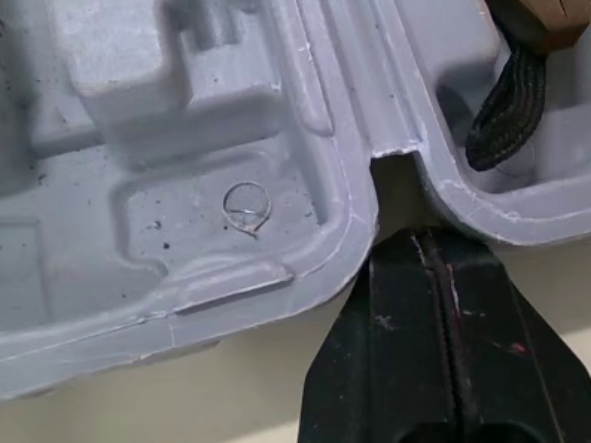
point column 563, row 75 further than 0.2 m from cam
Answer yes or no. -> no
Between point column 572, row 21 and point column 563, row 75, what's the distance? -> 0.010 m
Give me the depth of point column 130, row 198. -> 0.099 m
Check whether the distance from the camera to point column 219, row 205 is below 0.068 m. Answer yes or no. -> no
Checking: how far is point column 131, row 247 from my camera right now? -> 0.096 m
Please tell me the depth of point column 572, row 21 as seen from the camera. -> 0.090 m
